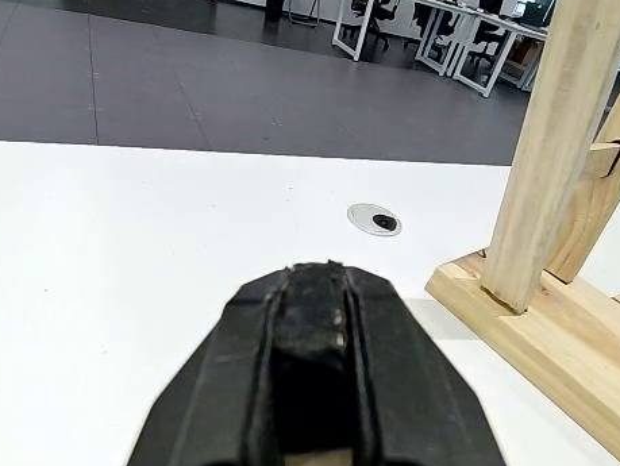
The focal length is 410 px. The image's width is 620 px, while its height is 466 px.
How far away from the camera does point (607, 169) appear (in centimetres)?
30.4

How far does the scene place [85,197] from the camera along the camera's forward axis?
354 millimetres

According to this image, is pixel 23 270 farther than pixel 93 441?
Yes

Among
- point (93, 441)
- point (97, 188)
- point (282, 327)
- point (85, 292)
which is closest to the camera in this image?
point (282, 327)

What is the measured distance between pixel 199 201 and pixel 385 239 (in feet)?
0.591

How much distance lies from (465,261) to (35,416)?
31.5 centimetres

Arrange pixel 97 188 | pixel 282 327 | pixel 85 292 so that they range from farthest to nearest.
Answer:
pixel 97 188 > pixel 85 292 > pixel 282 327

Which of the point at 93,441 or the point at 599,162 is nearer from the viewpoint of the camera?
the point at 93,441

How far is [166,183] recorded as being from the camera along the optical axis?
0.403 m

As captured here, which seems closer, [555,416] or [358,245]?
[555,416]

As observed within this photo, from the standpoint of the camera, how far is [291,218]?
0.401m

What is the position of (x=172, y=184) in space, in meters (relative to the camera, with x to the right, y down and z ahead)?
(-0.128, -0.044, 0.402)

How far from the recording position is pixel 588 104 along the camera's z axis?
0.224 meters

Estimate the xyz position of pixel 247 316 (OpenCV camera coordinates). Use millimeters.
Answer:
(-11, 15, 73)

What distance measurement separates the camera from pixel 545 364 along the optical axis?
0.268 metres

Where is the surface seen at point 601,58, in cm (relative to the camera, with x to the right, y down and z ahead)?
(15.3, -9.1, 21.2)

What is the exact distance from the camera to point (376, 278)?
8.3 centimetres

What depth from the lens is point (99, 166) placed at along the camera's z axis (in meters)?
0.400

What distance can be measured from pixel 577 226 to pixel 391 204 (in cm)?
19.6

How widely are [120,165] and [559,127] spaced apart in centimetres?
36.8

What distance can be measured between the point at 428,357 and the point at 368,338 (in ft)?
0.034

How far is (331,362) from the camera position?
0.064 meters

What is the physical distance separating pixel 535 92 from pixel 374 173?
296 millimetres
